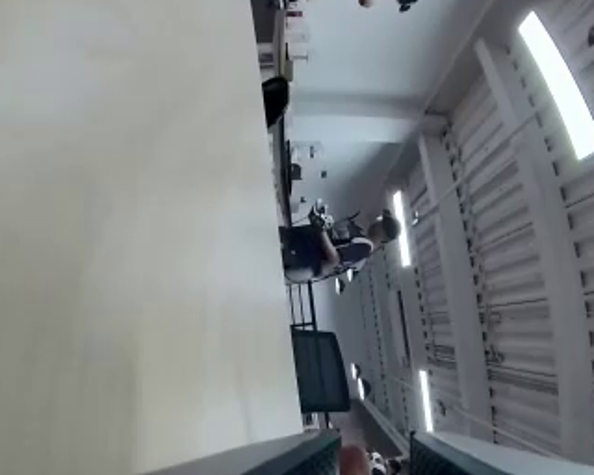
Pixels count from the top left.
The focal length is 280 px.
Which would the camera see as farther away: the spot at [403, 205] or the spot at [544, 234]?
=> the spot at [403, 205]
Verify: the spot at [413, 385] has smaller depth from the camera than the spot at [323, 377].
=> no
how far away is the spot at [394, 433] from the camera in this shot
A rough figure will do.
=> 3.7 m
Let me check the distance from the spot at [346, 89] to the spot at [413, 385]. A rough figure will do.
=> 4.4 m
